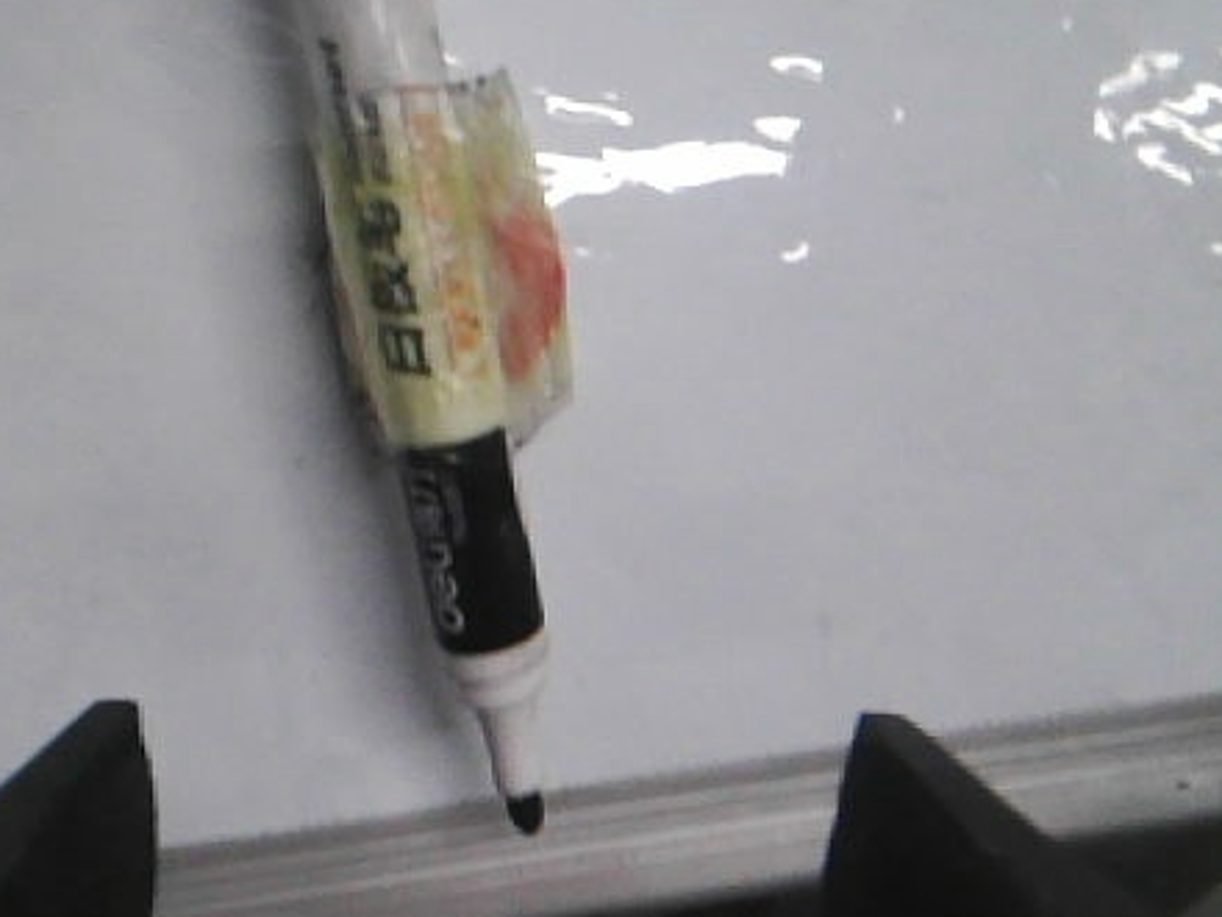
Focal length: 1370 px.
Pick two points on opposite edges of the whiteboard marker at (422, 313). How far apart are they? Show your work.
True size ≈ 1.7 cm
Edges: (351, 327), (484, 301)
Size in the image = √((484 - 351)² + (327 - 301)²) = 136 px
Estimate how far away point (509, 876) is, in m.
0.202
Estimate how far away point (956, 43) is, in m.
0.189
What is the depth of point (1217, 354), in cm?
20.8
